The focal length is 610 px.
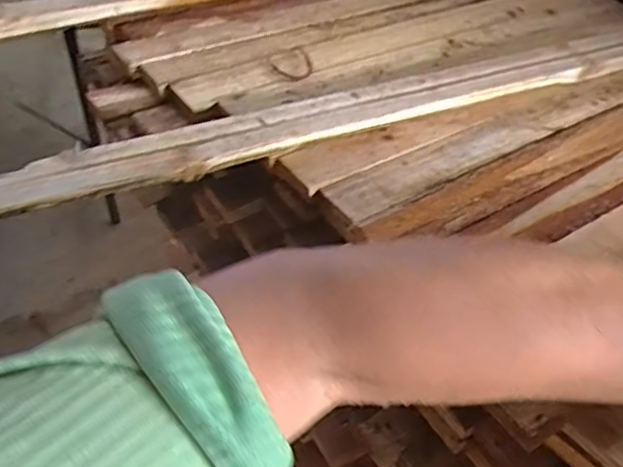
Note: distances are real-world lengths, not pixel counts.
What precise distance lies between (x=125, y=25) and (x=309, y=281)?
1.459ft

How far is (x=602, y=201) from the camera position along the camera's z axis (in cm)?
40.3

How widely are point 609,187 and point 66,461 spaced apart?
0.38m

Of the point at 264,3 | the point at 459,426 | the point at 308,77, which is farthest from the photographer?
the point at 264,3

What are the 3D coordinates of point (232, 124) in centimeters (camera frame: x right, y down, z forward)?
(-5.4, -7.5, 42.6)

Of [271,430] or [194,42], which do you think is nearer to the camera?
[271,430]

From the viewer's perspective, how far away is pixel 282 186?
1.437 feet

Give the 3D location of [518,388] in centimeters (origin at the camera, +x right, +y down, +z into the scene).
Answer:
(8.0, 6.0, 23.1)

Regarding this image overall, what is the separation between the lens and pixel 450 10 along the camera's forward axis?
1.993ft

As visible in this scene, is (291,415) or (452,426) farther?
(452,426)

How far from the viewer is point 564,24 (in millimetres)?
614

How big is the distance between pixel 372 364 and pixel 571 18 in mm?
540

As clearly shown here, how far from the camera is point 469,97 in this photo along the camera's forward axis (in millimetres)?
476

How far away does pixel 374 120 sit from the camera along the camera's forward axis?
44.6 cm

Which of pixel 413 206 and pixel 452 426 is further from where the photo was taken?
pixel 413 206

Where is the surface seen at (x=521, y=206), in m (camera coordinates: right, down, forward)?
(0.139, -0.018, 0.395)

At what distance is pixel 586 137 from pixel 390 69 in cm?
17.0

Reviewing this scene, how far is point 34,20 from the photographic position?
53.1cm

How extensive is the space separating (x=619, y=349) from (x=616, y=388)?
0.02 m

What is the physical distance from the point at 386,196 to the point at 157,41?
26.6cm

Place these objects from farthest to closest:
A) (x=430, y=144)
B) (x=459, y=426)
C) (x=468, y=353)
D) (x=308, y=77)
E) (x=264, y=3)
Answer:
1. (x=264, y=3)
2. (x=308, y=77)
3. (x=430, y=144)
4. (x=459, y=426)
5. (x=468, y=353)

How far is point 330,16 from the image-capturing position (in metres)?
0.59

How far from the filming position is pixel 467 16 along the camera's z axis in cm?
59.7
